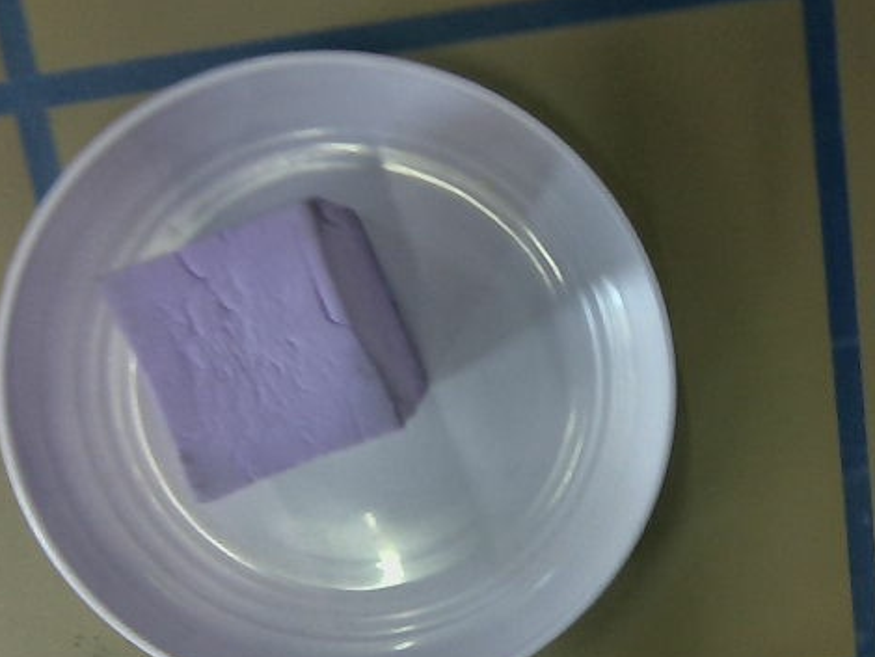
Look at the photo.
Depth reading at the purple block near [278, 358]? Reply in plain English. Answer: 0.214 meters or so.
Give me the width of the purple block near [278, 358], please. Reply in plain English. Answer: Somewhere near 0.073 meters.
